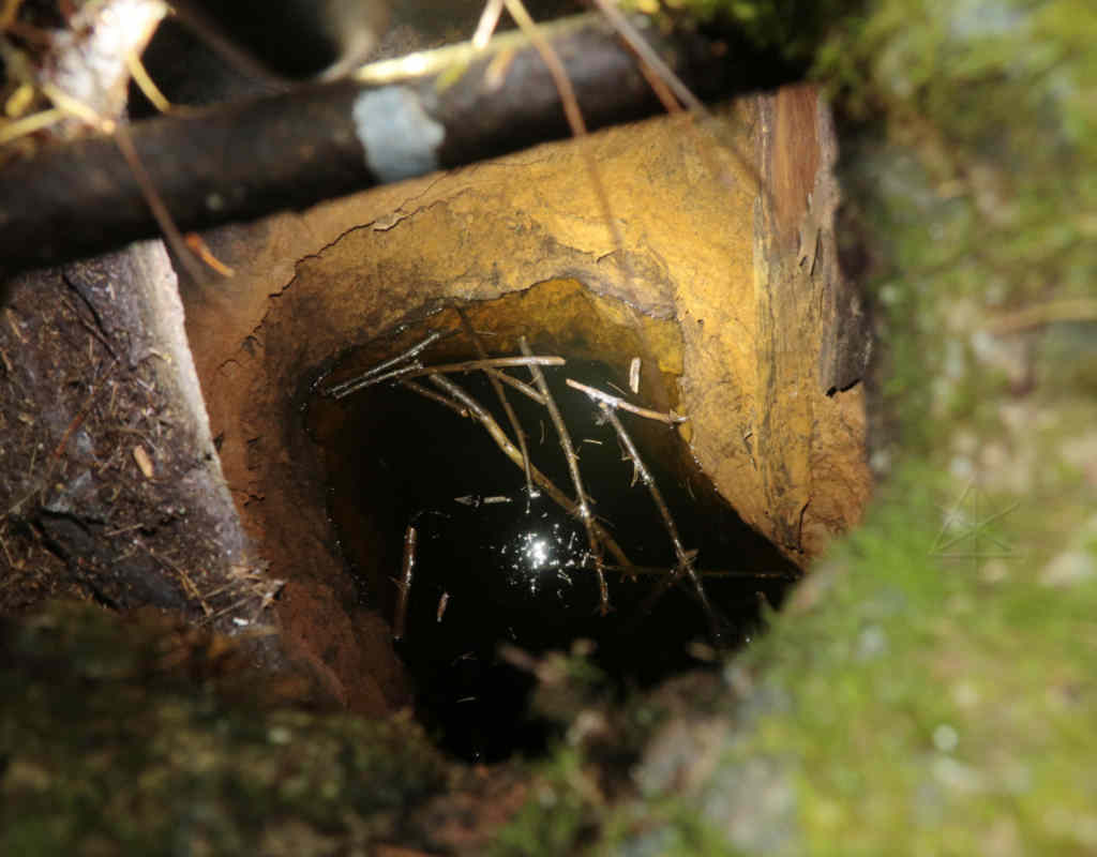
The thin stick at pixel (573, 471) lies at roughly 46.5cm from the camera.
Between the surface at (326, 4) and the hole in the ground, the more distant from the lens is the hole in the ground.
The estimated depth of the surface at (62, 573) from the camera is 36.0cm.
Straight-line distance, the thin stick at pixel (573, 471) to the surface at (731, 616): 13.6cm.
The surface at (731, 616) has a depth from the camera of 47.1cm.
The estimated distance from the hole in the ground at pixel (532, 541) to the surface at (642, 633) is 9.2cm.
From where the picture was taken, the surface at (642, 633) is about 47.2cm away.
